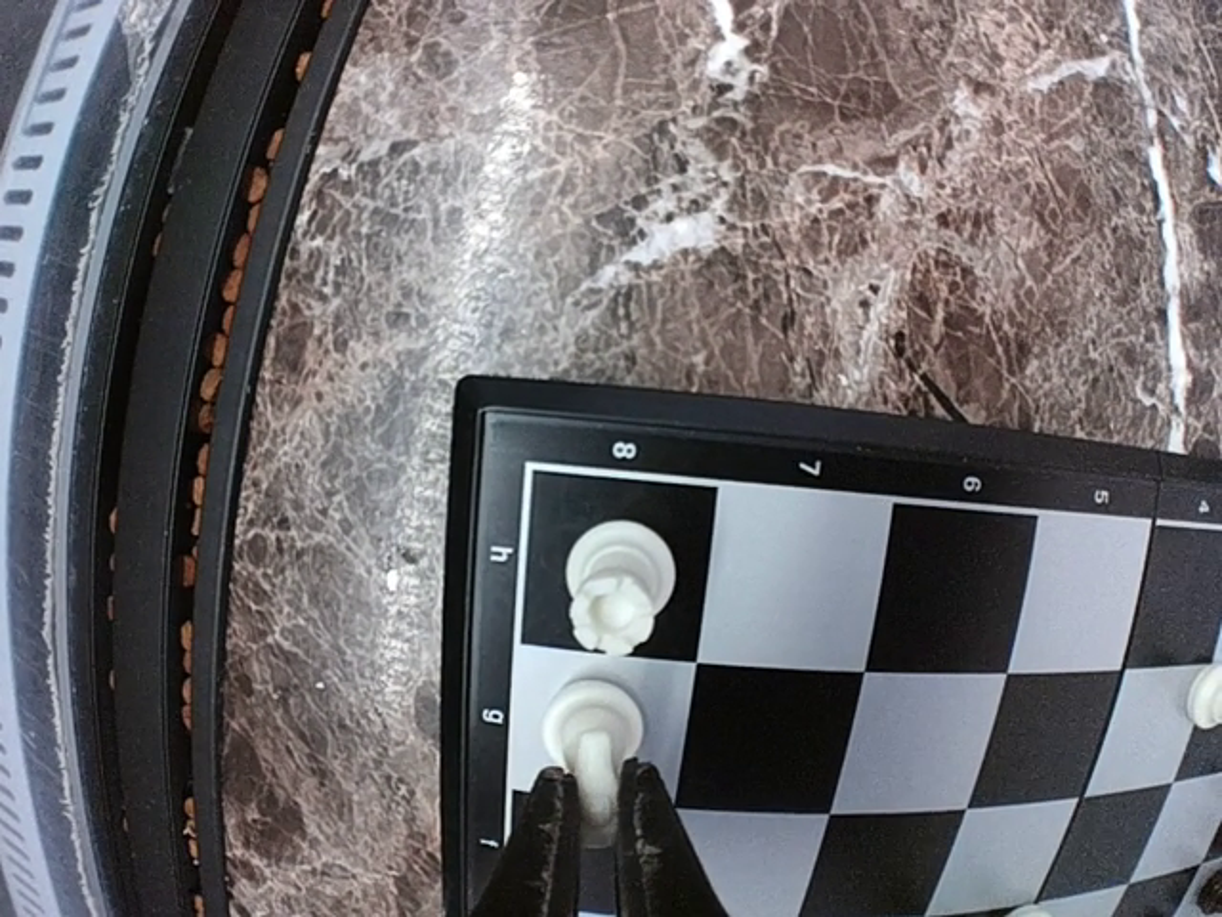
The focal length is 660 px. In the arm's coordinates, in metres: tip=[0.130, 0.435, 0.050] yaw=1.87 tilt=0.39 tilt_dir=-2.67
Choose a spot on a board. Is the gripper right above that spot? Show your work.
Board: pixel (936, 635)
Where the gripper would land: (596, 791)
Offset right in the picture ≈ 0.062 m
Offset up in the picture ≈ 0.018 m
Picture right, in the arm's axes = (cos(yaw), sin(yaw)) = (cos(1.87), sin(1.87)) = (-0.295, 0.956)
Picture up, in the arm's axes = (-sin(yaw), cos(yaw)) = (-0.956, -0.295)
Move = offset right * picture right + offset up * picture up = 0.062 * (-0.295, 0.956) + 0.018 * (-0.956, -0.295) = (-0.035, 0.054) m
Goal = tip + move = (0.130, 0.435) + (-0.035, 0.054) = (0.095, 0.489) m
Length of the move = sqrt((-0.035)^2 + 0.054^2) = 0.064 m
Lined up (within 0.02 m)? 0.064 >= 0.02, so no
